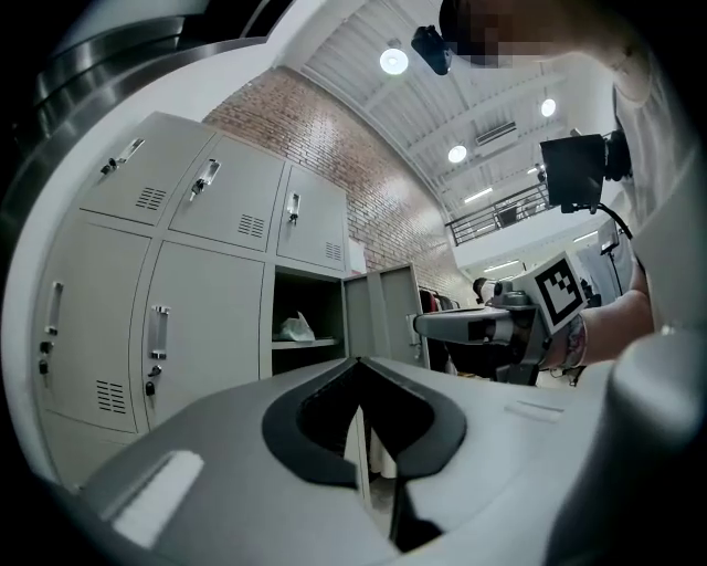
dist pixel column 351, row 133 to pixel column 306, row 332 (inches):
114.1
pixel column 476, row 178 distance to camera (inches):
152.8
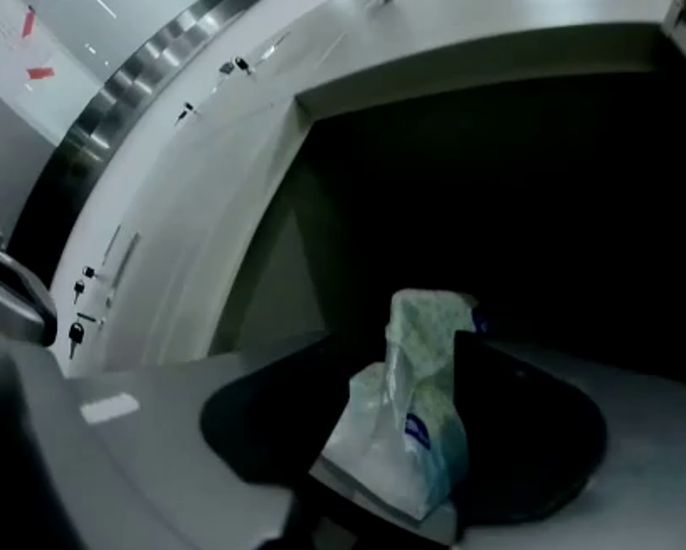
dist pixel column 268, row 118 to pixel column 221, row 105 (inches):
10.3
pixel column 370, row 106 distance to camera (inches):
5.8
